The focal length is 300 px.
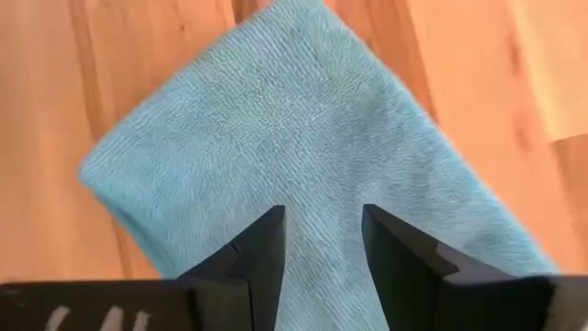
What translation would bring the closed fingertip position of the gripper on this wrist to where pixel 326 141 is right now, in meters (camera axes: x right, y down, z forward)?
(0.003, -0.030, 0.032)

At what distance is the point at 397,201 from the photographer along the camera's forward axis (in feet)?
0.457

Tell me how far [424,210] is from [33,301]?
136mm

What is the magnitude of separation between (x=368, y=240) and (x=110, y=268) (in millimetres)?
151

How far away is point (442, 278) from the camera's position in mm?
57

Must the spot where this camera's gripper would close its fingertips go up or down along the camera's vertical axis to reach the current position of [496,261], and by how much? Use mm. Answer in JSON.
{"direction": "down", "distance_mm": 24}

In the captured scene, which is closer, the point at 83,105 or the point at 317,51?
the point at 317,51

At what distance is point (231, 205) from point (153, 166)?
43 mm

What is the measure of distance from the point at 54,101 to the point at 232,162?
0.409 feet

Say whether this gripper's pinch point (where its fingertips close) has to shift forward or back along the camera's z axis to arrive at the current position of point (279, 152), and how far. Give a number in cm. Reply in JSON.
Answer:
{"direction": "forward", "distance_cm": 3.4}

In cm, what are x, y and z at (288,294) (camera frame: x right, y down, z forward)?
(-0.5, 6.4, 14.7)

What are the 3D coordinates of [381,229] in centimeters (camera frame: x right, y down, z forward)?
(2.4, 1.8, 8.5)

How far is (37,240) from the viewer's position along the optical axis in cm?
17.5

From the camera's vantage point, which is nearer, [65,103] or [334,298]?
[334,298]

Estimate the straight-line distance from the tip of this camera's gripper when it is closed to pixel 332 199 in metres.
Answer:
0.034

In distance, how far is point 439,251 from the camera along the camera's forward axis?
6.8 cm

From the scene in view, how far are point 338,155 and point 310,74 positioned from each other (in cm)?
4.1

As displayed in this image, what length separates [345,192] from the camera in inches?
5.60

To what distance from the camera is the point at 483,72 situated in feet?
0.458

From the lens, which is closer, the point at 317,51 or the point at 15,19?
the point at 317,51

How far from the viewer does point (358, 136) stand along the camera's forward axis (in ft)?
0.460

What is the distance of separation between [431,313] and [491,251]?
0.090 metres

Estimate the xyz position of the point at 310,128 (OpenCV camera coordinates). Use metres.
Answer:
(0.006, -0.018, 0.142)

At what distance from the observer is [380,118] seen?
0.463 ft

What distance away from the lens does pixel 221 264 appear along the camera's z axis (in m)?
0.063
